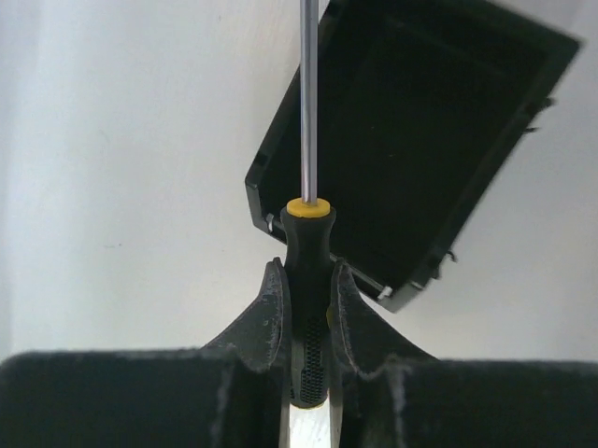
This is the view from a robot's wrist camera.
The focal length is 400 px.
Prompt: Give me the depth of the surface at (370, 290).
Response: 25.9 cm

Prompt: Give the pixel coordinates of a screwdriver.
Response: (308, 252)

